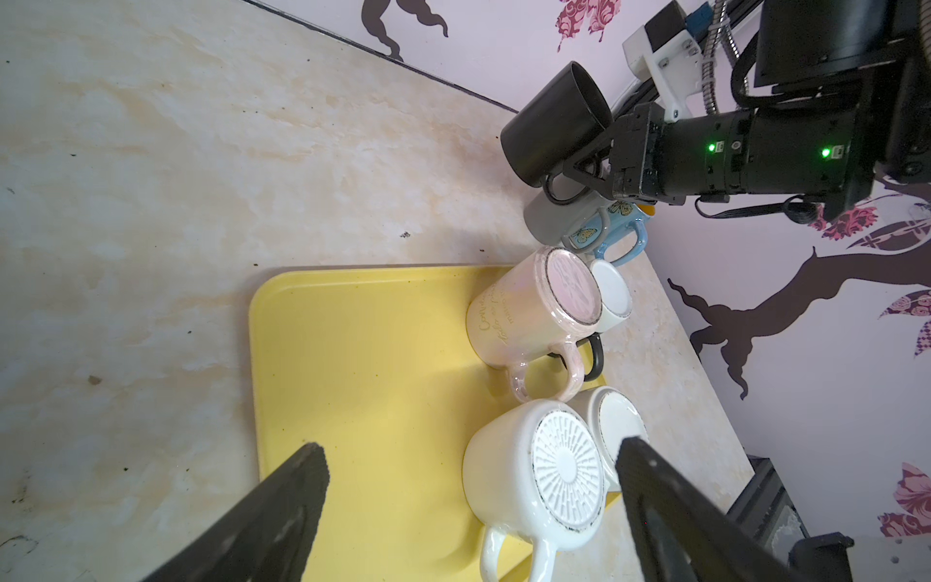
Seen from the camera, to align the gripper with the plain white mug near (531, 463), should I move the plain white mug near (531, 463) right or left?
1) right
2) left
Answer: 2)
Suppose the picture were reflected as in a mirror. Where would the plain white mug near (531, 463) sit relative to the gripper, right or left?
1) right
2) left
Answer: 2)
